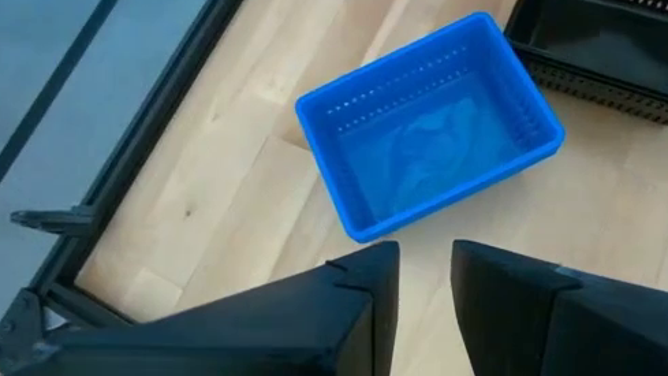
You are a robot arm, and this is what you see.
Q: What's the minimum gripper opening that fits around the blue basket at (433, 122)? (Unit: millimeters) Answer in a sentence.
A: The physical width of the blue basket at (433, 122) comes out to 154 millimeters.
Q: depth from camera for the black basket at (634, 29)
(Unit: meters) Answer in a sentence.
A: The estimated depth of the black basket at (634, 29) from the camera is 0.371 meters.
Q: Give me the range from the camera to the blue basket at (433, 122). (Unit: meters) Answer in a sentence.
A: Seen from the camera, the blue basket at (433, 122) lies at a depth of 0.368 meters.
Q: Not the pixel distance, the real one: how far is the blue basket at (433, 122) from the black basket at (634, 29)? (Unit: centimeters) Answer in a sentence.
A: The actual distance between the blue basket at (433, 122) and the black basket at (634, 29) is close to 18.9 centimeters.
